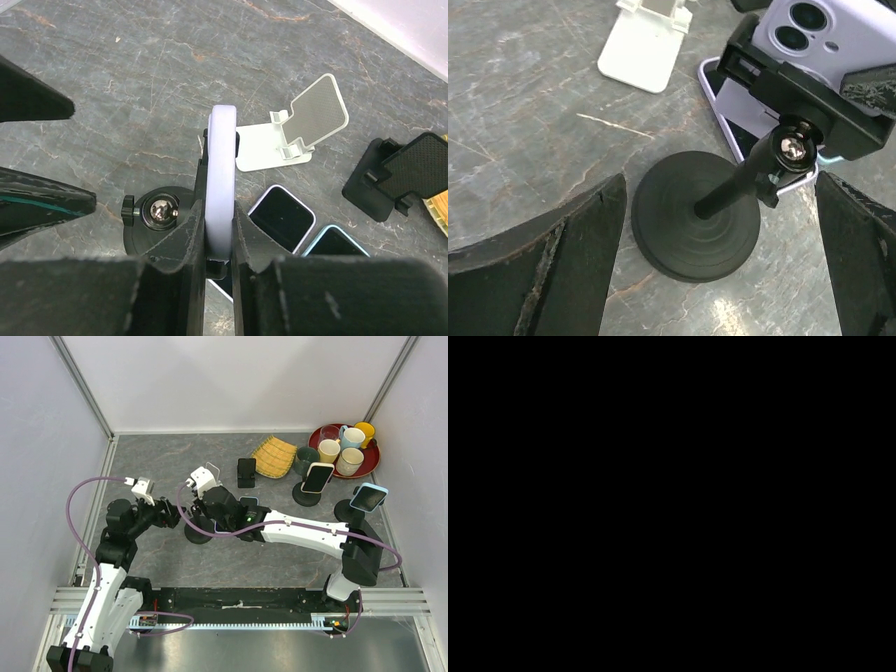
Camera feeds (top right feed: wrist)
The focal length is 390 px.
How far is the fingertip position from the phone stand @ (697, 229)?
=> I'd put it at 18.7 centimeters.
